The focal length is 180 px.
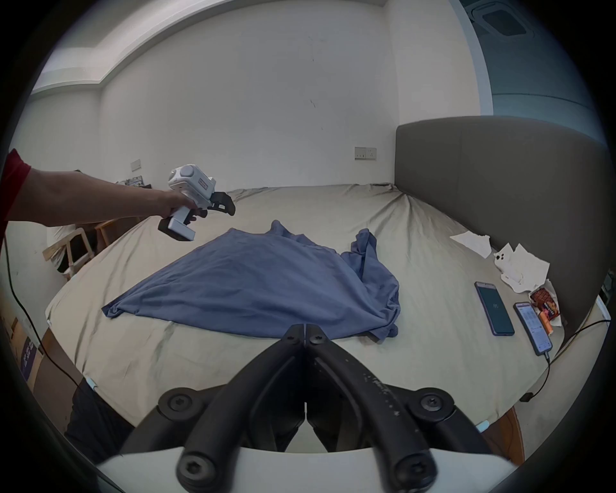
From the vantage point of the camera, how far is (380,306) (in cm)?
29.2

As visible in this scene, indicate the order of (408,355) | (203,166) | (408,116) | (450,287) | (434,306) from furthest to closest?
(203,166), (408,116), (450,287), (434,306), (408,355)

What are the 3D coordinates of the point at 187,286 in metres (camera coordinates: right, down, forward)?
(-0.301, 0.099, 0.383)

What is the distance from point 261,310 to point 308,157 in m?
1.240

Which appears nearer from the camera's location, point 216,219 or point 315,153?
point 216,219

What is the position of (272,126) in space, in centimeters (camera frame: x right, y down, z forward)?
(-26.3, -89.4, 114.6)

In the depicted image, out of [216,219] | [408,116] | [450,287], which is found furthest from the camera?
[408,116]

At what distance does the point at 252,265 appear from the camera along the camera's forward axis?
0.447 metres

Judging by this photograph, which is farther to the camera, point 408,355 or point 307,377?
point 408,355

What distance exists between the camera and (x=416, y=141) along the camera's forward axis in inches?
34.41

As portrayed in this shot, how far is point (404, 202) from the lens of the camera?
0.903m

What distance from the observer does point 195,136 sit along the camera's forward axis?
1.133 m

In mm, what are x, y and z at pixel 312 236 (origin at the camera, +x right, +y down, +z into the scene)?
(13, -35, 591)

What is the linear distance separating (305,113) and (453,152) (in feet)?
3.334

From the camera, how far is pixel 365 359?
23.3 cm

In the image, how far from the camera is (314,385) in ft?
0.253

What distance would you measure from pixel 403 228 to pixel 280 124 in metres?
1.135

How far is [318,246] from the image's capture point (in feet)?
1.646

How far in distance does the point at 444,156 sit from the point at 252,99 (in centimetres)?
132.4

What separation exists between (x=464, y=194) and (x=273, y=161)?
125.3 centimetres

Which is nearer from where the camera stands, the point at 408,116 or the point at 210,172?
the point at 408,116

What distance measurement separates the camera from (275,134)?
1176mm

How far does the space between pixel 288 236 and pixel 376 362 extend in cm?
42.4
